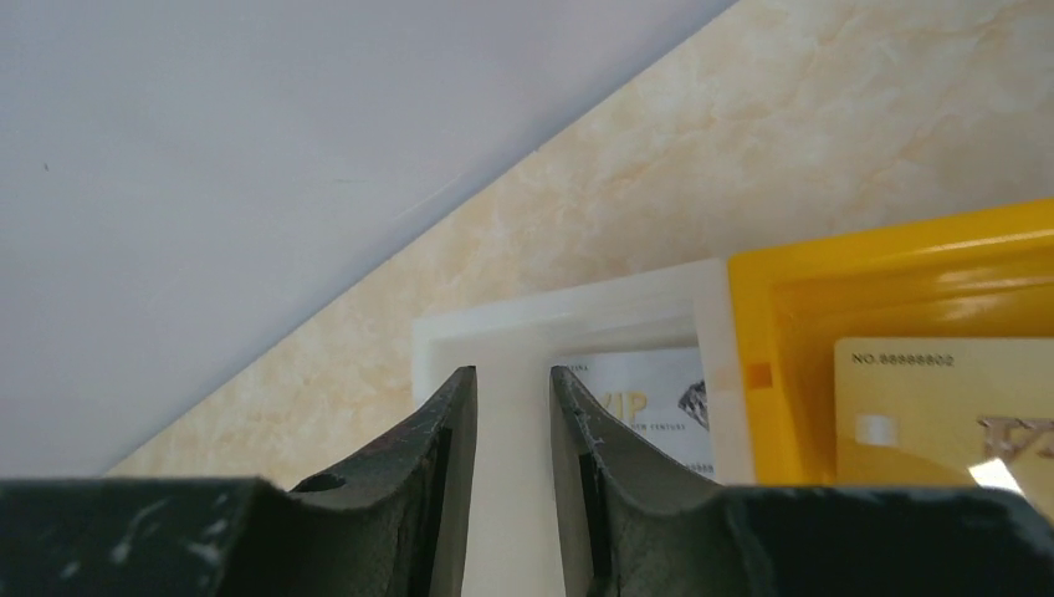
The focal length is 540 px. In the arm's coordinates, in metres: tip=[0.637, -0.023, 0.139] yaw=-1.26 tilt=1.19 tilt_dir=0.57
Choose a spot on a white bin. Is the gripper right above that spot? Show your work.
White bin: at (559, 317)
Going straight down, the gripper lands at: (639, 397)
Error right in the image ≈ -0.002 m
Error up in the image ≈ 0.023 m
Image right, in the arm's axes = (cos(yaw), sin(yaw)) = (cos(-1.26), sin(-1.26)) = (0.306, -0.952)
Image up, in the arm's axes = (-sin(yaw), cos(yaw)) = (0.952, 0.306)
Move = error right × image right + error up × image up = -0.002 × (0.306, -0.952) + 0.023 × (0.952, 0.306) = (0.021, 0.009) m
Goal = tip + move = (0.637, -0.023) + (0.021, 0.009) = (0.658, -0.014) m
Length of the move = √(0.021² + 0.009²) = 0.023 m
Lined up (within 0.02 m)? 0.023 ≥ 0.02, so no
